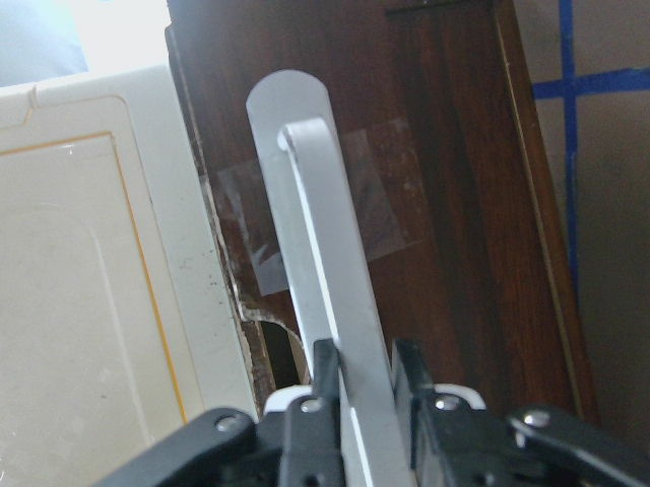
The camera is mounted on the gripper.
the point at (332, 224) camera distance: 141 mm.
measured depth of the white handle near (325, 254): 141 mm.
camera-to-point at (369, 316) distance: 144 mm.
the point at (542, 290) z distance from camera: 292 mm.
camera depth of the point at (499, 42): 286 mm.
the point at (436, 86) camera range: 280 mm.
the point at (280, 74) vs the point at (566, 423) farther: The point at (280, 74).
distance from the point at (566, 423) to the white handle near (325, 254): 74 mm.
